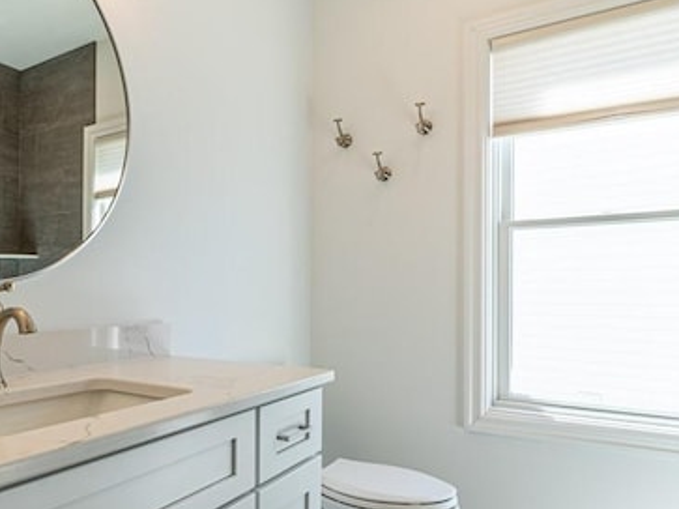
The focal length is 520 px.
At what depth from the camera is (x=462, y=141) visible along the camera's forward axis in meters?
2.29

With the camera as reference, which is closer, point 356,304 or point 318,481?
point 318,481

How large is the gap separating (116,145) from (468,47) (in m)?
1.52

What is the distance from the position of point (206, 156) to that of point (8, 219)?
0.80m

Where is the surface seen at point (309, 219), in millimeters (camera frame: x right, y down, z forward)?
(-160, -158, 2520)

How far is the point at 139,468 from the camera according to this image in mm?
719

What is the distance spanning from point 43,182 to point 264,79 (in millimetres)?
1195

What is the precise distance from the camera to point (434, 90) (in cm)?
235

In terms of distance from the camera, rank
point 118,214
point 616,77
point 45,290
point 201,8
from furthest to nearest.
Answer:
point 616,77, point 201,8, point 118,214, point 45,290

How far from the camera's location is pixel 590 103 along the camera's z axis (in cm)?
219

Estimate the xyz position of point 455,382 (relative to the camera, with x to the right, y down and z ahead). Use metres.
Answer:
(0.45, 0.53, 2.22)

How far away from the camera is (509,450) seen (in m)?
2.13

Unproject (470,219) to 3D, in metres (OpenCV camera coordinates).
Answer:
(0.50, -0.13, 2.24)

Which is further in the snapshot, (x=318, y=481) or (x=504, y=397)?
(x=504, y=397)

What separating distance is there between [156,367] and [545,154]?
68.8 inches

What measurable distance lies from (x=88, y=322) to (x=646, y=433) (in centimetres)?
187

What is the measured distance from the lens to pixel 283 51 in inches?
92.7

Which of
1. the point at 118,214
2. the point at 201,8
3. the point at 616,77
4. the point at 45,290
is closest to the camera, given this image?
the point at 45,290

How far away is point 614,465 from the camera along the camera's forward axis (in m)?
2.01

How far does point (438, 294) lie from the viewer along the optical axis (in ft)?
7.47

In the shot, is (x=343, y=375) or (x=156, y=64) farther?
(x=343, y=375)

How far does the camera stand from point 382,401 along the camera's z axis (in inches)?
91.6

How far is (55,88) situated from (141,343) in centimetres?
72
